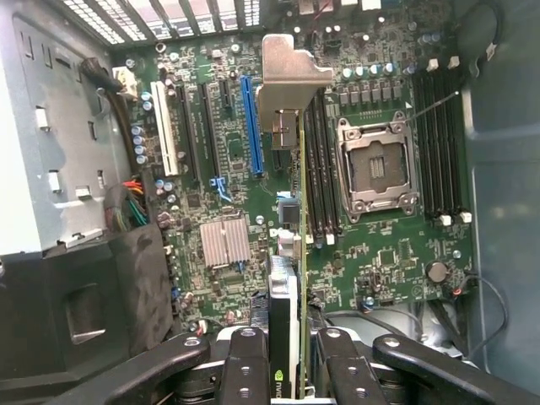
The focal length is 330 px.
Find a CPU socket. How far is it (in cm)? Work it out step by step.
Location: (375, 169)
Edge pixels: (372, 125), (382, 209)
Size in the image = √((382 - 372)² + (209 - 125)²) = 85 px
True size ≈ 8.3 cm
Distance from the camera = focal length · true size / size in the image = 330 · 8.3 / 85 = 32.2 cm
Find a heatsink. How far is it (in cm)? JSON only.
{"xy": [225, 242], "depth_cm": 32.6}
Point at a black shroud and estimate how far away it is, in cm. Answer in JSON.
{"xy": [84, 313], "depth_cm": 19.9}
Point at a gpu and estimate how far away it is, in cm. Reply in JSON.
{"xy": [287, 295], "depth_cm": 12.4}
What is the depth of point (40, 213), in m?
0.18
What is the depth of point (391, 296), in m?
0.34
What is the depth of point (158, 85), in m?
0.30
